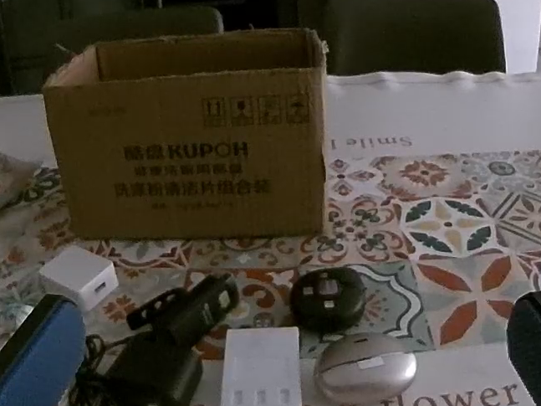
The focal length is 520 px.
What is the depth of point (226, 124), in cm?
39.5
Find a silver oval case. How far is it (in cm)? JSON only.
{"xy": [364, 367], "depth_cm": 28.1}
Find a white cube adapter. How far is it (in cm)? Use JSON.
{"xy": [79, 279], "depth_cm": 36.8}
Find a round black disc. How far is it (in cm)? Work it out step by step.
Pixel: (329, 298)
Edge pixels: (289, 305), (367, 298)
Size in the image = √((367 − 289)² + (305 − 298)²) = 78 px
Real size ≈ 5.4 cm
Depth = focal length × real size / size in the image = 520 × 5.4 / 78 = 36.0 cm
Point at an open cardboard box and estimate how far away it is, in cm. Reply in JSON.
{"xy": [195, 143], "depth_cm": 40.3}
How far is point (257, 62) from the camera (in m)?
0.52
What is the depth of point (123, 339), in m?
0.33
